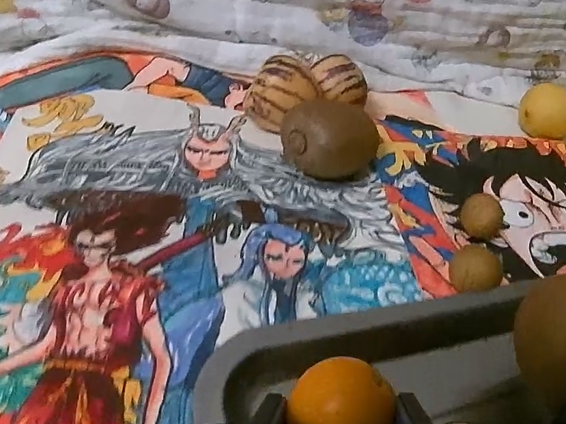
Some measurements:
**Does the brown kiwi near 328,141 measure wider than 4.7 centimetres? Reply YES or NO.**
YES

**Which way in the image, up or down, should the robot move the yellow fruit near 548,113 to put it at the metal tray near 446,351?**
down

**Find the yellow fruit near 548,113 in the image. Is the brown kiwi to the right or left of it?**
left

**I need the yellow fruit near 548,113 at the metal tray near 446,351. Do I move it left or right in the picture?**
left

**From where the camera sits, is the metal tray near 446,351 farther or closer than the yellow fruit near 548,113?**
closer

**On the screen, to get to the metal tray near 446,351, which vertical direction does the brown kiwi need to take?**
down

